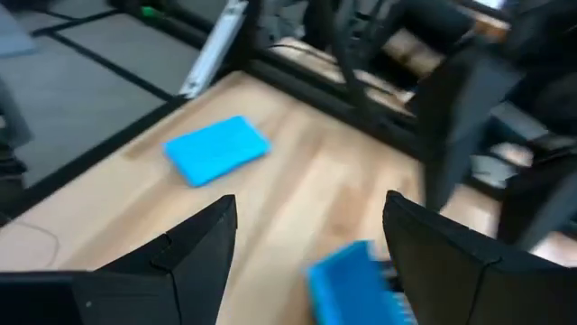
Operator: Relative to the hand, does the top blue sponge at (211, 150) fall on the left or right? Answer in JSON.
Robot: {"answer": "left"}
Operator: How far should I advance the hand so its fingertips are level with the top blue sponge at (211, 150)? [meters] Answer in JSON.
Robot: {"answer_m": 0.219}
